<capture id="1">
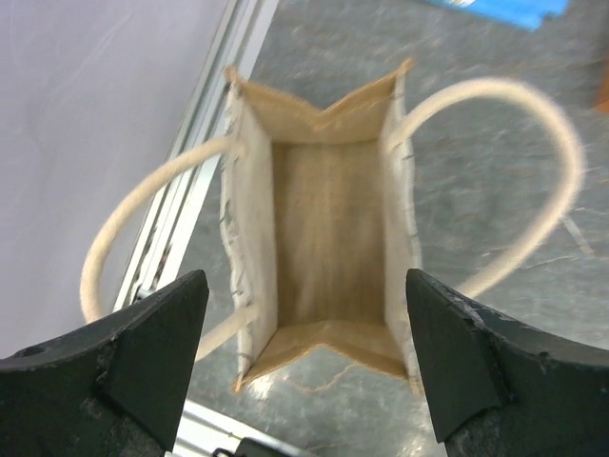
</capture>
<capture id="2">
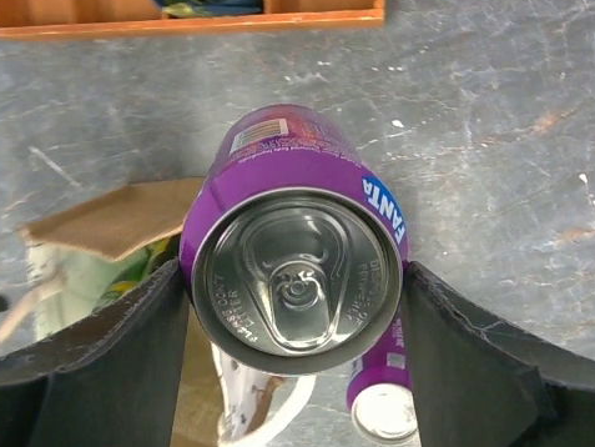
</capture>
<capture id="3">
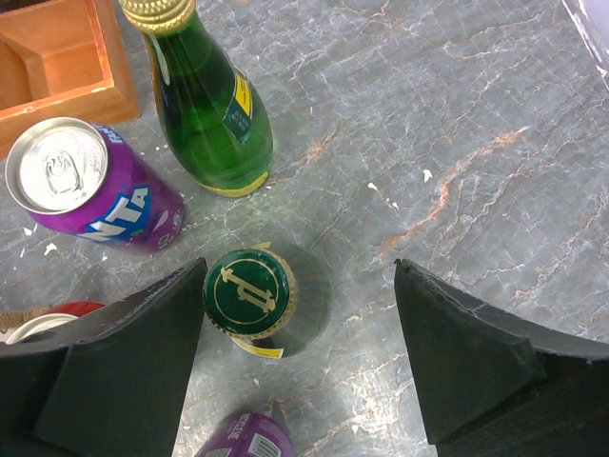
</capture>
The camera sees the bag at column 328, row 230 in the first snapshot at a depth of 394 millimeters.
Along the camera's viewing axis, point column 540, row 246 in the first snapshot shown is 374 millimeters out.
